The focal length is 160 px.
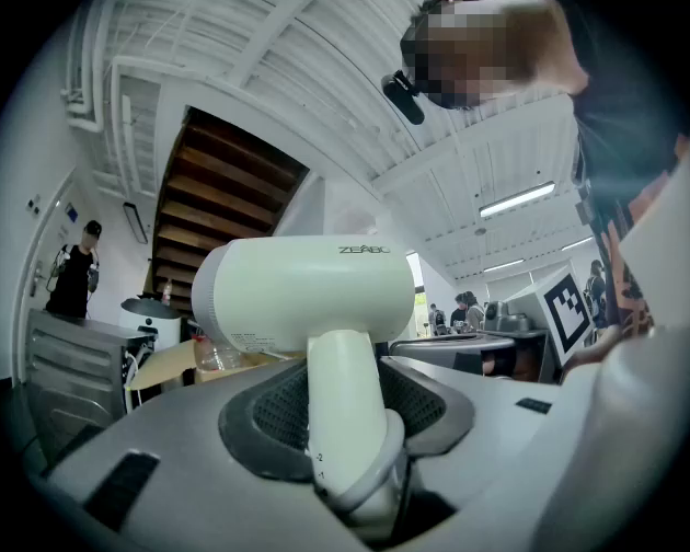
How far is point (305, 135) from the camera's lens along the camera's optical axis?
1.069m

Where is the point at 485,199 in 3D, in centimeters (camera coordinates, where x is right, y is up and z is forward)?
(211.5, 115.0, 190.4)

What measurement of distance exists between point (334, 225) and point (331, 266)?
54.63 inches

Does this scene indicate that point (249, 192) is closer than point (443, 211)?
Yes

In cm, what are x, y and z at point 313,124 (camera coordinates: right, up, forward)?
(-27.1, 130.9, 111.3)

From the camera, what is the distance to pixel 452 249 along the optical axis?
3331 mm

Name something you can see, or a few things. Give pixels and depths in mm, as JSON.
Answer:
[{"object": "barrel", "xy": [306, 295], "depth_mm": 80}, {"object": "handle", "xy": [348, 402], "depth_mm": 60}]

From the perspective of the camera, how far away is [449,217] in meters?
2.365

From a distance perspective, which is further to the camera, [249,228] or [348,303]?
[249,228]

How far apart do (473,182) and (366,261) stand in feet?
8.551

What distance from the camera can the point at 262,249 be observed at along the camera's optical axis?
3.47 inches

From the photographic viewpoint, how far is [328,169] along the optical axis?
138.4 centimetres

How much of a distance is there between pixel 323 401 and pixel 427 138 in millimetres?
2055

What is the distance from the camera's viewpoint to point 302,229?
5.068ft

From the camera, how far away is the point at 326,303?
81 mm

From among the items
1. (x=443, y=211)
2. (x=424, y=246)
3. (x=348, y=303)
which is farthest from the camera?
(x=424, y=246)

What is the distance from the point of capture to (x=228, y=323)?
78 millimetres

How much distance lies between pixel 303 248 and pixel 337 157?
5.365ft
